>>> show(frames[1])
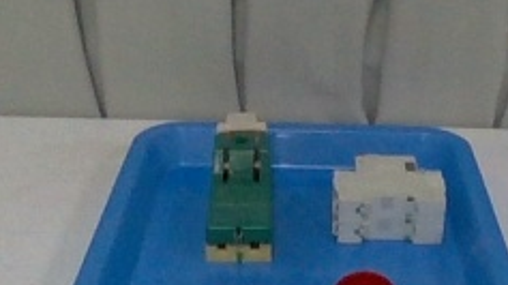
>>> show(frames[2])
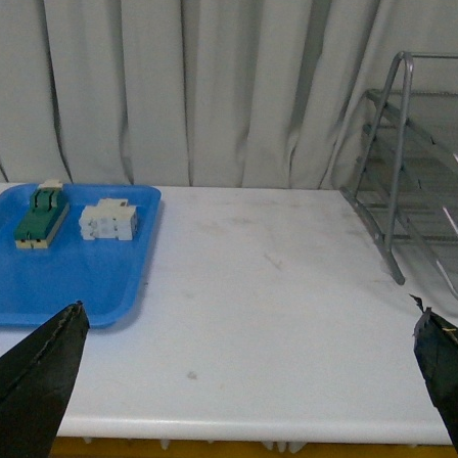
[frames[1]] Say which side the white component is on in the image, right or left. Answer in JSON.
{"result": "right"}
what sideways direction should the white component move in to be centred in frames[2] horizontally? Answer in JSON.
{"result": "right"}
